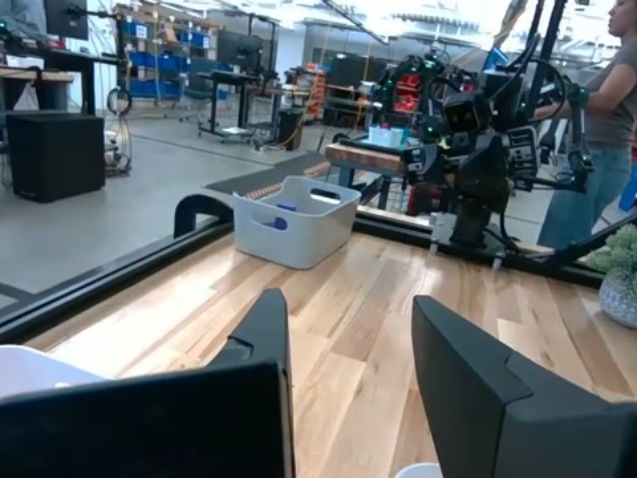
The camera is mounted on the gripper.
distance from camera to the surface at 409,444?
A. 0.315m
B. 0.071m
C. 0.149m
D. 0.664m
A
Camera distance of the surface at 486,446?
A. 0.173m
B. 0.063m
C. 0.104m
B
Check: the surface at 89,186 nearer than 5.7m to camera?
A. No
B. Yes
B
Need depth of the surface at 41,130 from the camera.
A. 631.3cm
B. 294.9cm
B
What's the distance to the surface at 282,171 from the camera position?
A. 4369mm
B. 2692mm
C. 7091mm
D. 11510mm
A
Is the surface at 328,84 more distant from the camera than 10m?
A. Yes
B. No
B
